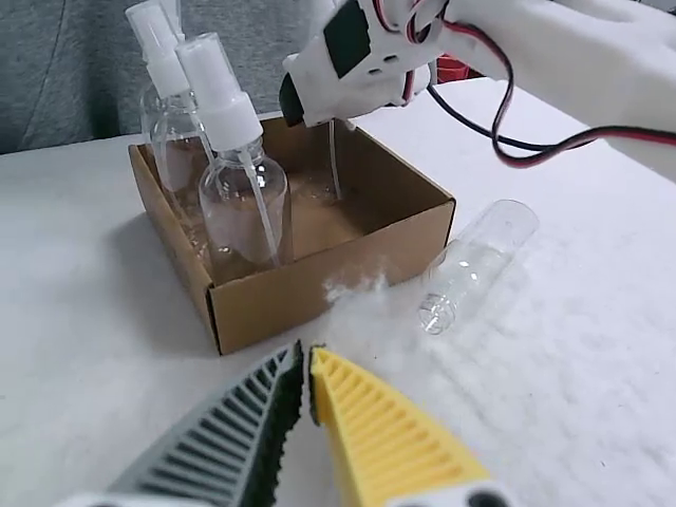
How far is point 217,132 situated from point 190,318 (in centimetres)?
12.7

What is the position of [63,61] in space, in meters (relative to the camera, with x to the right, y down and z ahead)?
(-0.218, -0.152, 0.377)

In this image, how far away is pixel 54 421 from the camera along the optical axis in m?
0.223

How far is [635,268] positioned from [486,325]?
12.3 centimetres

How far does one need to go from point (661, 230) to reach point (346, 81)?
27.2cm

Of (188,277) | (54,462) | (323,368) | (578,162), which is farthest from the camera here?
(578,162)

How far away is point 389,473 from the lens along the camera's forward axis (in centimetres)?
8.7

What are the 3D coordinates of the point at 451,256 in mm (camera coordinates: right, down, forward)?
(72, 1, 309)

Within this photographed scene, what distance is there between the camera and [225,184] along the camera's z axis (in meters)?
0.206

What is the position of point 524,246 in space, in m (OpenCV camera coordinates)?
(0.128, -0.005, 0.332)

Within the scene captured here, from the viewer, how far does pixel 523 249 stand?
32.9 cm

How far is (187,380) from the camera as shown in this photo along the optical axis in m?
0.243

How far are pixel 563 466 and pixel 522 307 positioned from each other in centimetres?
9.7

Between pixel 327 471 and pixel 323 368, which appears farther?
pixel 327 471

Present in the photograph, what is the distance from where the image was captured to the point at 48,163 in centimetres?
39.7

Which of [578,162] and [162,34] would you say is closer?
[162,34]

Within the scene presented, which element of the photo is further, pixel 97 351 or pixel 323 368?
pixel 97 351

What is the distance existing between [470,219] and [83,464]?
28.4 cm

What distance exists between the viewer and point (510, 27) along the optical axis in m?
0.177

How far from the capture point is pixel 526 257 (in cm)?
32.3

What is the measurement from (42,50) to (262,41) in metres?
0.173

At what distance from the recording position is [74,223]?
0.337 metres

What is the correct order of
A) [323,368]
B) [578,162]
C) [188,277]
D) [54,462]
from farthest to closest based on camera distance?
[578,162] → [188,277] → [54,462] → [323,368]
